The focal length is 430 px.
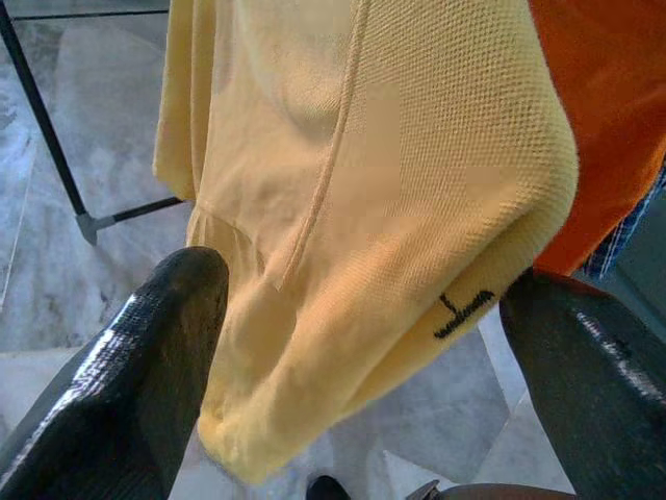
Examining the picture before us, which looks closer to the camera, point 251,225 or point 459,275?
point 459,275

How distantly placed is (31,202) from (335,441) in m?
0.73

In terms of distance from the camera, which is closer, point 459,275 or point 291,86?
point 459,275

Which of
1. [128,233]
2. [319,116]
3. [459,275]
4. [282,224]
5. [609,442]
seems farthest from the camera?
[128,233]

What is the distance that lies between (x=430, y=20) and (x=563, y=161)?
48 mm

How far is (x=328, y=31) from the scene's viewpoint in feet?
0.36

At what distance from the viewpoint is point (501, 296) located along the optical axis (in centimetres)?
8.6

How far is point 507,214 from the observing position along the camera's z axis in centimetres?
7.4

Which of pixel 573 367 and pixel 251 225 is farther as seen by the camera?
pixel 251 225

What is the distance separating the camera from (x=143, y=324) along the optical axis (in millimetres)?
64

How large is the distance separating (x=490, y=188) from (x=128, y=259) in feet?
2.80

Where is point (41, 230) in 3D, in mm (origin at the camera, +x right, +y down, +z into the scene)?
(-566, -40, 795)

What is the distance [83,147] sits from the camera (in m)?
0.88

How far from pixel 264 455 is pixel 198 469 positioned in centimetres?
59.4

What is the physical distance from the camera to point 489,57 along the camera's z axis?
72mm

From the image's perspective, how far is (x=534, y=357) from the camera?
8.2cm

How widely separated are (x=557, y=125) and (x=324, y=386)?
0.09 m

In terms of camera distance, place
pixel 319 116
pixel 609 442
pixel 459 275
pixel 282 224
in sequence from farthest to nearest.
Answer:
1. pixel 282 224
2. pixel 319 116
3. pixel 459 275
4. pixel 609 442

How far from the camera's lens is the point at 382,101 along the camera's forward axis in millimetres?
93

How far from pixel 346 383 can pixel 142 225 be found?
32.84 inches

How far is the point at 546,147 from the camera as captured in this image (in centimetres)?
6.9

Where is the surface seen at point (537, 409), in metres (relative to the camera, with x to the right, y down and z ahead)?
(0.039, 0.031, 0.082)

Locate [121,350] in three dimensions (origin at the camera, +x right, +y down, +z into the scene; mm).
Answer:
(-31, 14, 60)
